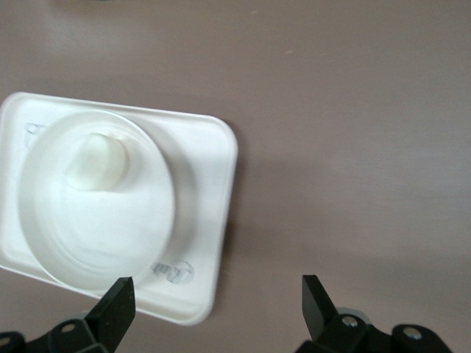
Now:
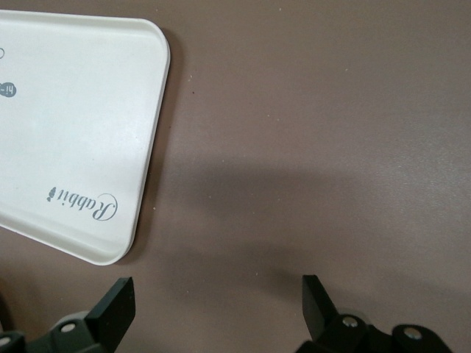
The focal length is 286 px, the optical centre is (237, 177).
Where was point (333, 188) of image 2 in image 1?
[380, 253]
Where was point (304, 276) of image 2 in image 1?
on the gripper
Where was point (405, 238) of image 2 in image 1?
[438, 289]
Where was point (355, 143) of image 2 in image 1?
[395, 218]
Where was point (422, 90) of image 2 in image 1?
[444, 179]
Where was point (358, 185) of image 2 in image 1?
[399, 250]
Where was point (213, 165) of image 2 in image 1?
[278, 235]
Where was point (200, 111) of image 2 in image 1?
[264, 191]
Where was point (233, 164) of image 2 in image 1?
[296, 234]
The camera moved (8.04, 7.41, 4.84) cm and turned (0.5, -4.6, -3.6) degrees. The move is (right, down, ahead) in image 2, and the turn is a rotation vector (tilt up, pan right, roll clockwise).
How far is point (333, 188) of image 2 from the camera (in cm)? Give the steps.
In image 1: (380, 253)
Lens distortion: small
Corrected for the turn = (380, 253) rotated by (-0.5, 4.6, 3.6) degrees = (405, 269)
Parallax in y = 269 - 188 = 81 px
Pixels from centre = 269 - 177 = 92 px
Depth = (focal length × move down - pixels from centre × move ahead) / parallax = (286 × 7.41 - 92 × 4.84) / 81 = (2119.26 - 445.28) / 81 = 1673.98 / 81 = 20.7 cm
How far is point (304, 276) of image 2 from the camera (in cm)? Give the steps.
In image 1: it moves with the camera, so can't triangulate
Depth ≈ 14.4 cm
